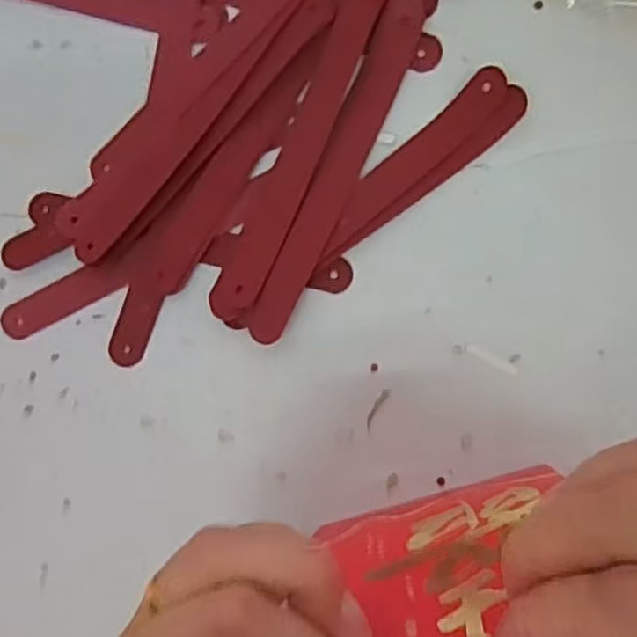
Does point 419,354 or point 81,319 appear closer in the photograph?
point 419,354

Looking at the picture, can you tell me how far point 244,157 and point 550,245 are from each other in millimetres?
117

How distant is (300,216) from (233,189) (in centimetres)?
2.8

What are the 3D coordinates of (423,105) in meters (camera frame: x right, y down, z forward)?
(0.039, -0.077, 0.257)

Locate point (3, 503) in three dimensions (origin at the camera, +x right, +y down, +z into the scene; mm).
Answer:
(-124, 73, 268)

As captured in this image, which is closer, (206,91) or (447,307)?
(447,307)

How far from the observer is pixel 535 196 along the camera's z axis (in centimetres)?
24.5

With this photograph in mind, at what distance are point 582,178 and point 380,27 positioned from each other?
9.1 cm

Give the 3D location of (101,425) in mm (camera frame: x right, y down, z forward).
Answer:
(-84, 42, 267)

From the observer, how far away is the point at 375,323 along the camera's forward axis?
25.1cm

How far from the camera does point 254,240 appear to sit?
258mm

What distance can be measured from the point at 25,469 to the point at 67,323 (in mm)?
60

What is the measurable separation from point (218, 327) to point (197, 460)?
2.00 inches

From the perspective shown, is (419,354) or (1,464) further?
(1,464)

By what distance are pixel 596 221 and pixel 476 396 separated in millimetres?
74

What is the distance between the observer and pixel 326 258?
0.26 m

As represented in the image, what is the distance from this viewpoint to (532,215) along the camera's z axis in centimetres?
24.5

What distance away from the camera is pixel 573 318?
9.37 inches

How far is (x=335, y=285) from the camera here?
25.6 centimetres

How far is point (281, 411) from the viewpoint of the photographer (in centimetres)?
25.3

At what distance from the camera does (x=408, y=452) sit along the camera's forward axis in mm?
243
